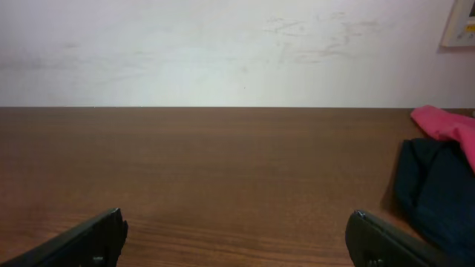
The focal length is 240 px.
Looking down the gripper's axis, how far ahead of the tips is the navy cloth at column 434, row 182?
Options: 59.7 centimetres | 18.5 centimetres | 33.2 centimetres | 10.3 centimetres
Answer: 18.5 centimetres
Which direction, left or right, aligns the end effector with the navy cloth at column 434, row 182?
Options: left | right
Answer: right
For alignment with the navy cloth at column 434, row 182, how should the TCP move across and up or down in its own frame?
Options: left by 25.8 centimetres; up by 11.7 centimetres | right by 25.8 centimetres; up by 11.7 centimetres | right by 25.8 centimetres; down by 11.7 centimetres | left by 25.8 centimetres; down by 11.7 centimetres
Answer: right by 25.8 centimetres; down by 11.7 centimetres
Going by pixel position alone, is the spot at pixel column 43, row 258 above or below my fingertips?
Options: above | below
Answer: below
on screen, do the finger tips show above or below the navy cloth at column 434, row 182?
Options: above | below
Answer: below
